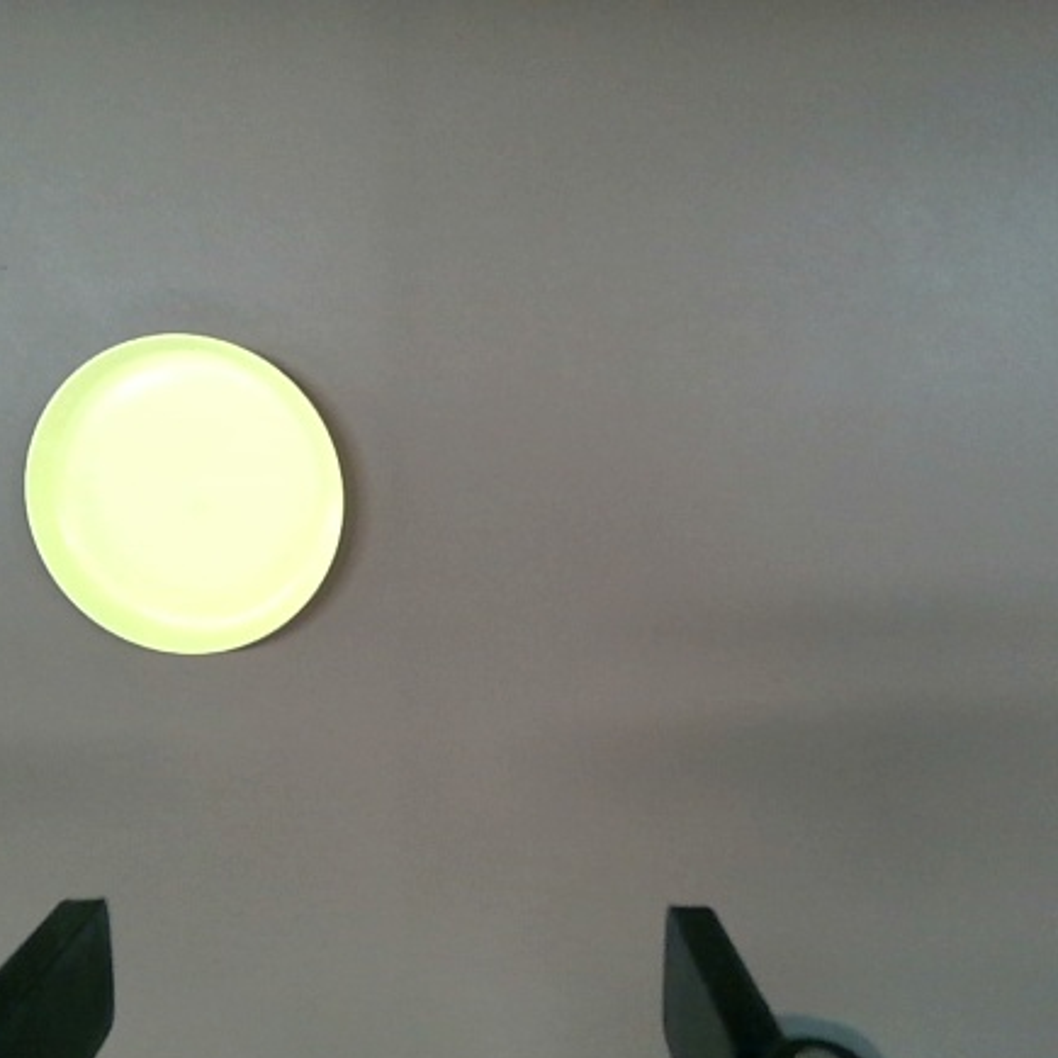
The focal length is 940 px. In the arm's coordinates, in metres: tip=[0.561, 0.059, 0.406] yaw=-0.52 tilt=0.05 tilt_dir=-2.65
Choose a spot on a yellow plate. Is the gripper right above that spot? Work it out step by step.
Yellow plate: pixel (181, 492)
Going straight down, the gripper lands at: (452, 583)
Offset right in the picture ≈ -0.160 m
Offset up in the picture ≈ 0.057 m
Picture right, in the arm's axes = (cos(yaw), sin(yaw)) = (cos(-0.52), sin(-0.52)) = (0.868, -0.497)
Picture up, in the arm's axes = (-sin(yaw), cos(yaw)) = (0.497, 0.868)
Move = offset right × picture right + offset up × picture up = -0.160 × (0.868, -0.497) + 0.057 × (0.497, 0.868) = (-0.111, 0.129) m
New position = tip + move = (0.561, 0.059) + (-0.111, 0.129) = (0.450, 0.188) m
Length of the move = √((-0.111)² + 0.129²) = 0.170 m
Lined up (within 0.02 m)? 0.170 ≥ 0.02, so no
